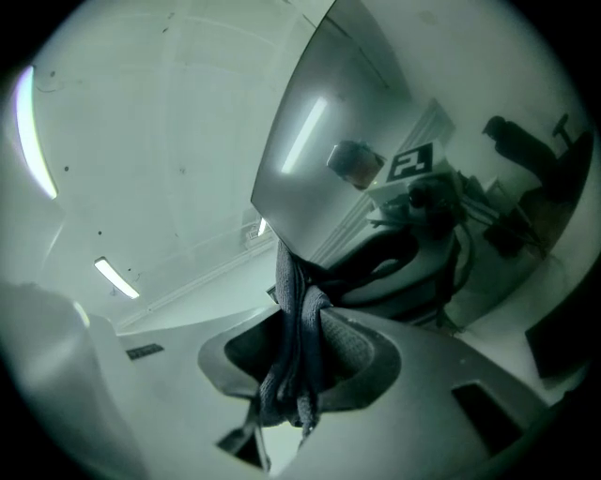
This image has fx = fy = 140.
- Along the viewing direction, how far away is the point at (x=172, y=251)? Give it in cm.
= 242
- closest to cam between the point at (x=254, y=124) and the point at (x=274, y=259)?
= point at (x=254, y=124)
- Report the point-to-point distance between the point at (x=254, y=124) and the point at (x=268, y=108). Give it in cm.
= 43
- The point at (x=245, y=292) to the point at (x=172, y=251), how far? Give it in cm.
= 199
